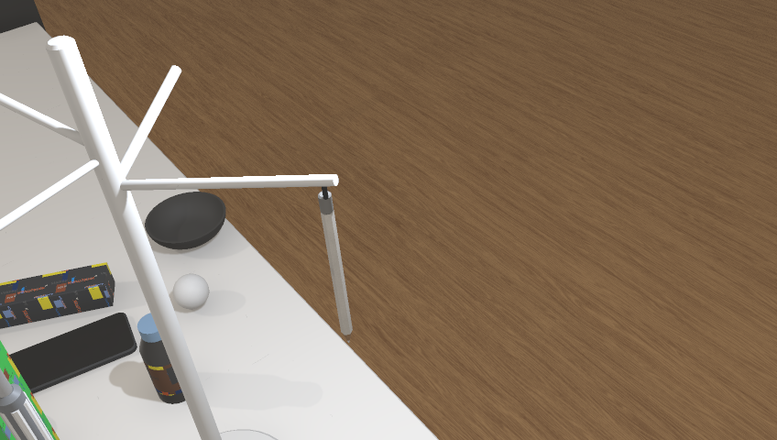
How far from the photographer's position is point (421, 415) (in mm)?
1631

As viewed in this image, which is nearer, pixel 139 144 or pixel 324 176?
pixel 324 176

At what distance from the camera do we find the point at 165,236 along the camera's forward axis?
103.4 cm

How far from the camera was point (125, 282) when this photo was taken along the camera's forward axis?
97.9 centimetres

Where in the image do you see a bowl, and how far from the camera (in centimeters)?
[186,220], 106.2 centimeters

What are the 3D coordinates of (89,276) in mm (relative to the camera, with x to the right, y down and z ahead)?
(-367, 69, 940)

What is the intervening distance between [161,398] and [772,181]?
1891 millimetres

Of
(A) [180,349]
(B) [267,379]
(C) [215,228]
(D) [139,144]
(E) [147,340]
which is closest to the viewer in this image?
(D) [139,144]

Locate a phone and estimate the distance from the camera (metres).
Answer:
[75, 352], 0.882 metres

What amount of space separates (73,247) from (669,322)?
4.341ft

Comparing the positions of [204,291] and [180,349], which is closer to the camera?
[180,349]

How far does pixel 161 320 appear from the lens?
0.57 metres

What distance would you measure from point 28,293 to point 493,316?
114.7 cm

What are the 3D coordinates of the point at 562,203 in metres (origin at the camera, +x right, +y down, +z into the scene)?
(0.486, -0.047, 2.140)

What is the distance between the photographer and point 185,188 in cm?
47.3

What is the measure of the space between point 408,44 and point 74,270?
217.5cm

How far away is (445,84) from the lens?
2.69m

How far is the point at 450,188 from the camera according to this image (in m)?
2.23

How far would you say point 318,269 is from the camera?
2.01 m
